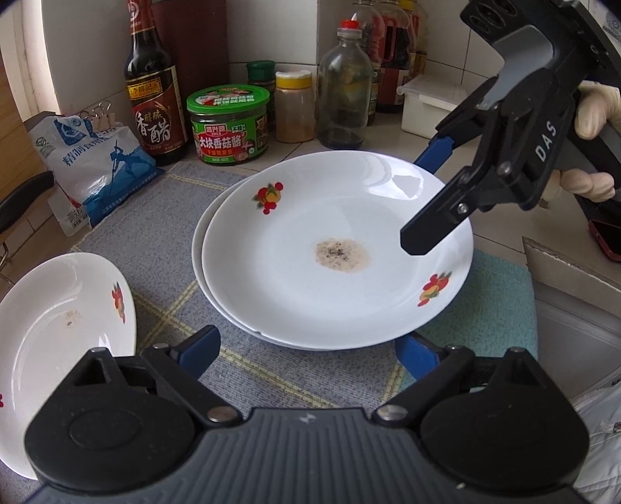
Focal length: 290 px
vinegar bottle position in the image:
<149, 97>
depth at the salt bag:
24 centimeters.
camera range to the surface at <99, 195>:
25 centimeters.
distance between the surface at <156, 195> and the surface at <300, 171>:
17 centimeters.
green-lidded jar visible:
Yep.
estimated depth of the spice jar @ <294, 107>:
34 centimeters.
